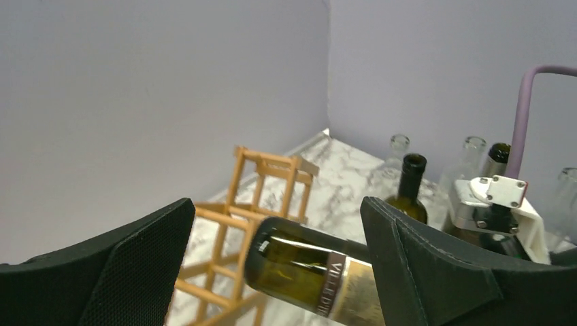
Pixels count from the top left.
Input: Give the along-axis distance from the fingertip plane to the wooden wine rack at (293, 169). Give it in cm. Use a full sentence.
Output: The along-axis distance from the fingertips to the wooden wine rack at (293, 169) works out to 22.6 cm.
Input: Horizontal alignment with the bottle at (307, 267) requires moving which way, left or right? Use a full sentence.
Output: With respect to the fingers, the bottle at (307, 267) is located on the right.
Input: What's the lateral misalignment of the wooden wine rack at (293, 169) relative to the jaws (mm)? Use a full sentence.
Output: Compared with the fingertips, the wooden wine rack at (293, 169) sits off to the side by 13 mm right.
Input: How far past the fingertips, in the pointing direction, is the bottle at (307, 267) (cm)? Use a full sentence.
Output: Along the gripper's pointing direction, the bottle at (307, 267) lies ahead of the fingertips by 1.4 cm.
